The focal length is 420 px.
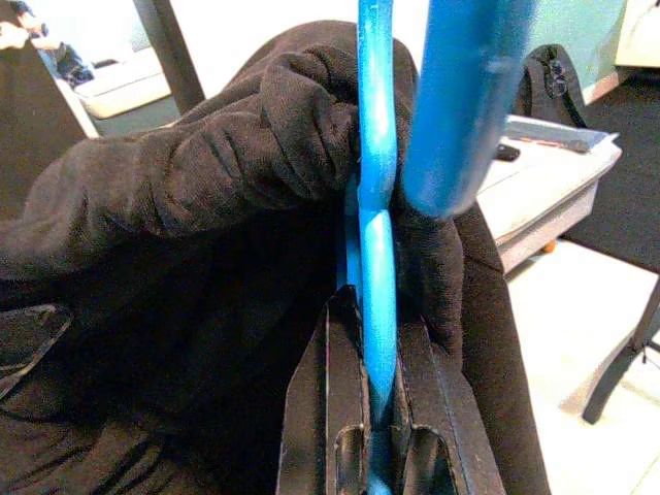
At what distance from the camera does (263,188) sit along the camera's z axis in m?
0.09

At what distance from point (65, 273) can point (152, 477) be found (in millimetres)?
81

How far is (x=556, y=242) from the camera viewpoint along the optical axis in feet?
3.64

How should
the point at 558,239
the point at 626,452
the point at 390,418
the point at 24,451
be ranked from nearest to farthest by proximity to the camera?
the point at 390,418 → the point at 24,451 → the point at 626,452 → the point at 558,239

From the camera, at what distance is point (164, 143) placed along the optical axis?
98mm

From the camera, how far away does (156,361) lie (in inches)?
5.56

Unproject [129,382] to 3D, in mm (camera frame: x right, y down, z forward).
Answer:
(-70, 48, 142)

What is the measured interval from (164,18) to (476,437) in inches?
38.86

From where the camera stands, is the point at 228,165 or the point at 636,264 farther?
the point at 636,264

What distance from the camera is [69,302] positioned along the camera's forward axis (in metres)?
0.12

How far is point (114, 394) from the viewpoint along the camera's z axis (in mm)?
142

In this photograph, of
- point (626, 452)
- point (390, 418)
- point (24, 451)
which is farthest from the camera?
point (626, 452)

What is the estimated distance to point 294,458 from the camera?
62 mm

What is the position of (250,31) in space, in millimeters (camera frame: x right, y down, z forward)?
(-184, -453, 900)

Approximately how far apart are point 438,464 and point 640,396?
3.221ft

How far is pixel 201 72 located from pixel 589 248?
1020mm

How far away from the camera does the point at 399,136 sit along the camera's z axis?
0.281ft

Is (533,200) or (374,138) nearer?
(374,138)

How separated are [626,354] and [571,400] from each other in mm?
150

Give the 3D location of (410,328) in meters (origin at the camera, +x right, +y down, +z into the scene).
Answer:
(0.015, 0.017, 0.084)

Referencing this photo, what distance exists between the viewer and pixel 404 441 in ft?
0.22

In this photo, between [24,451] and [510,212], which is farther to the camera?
[510,212]

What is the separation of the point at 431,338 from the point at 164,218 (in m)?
0.07
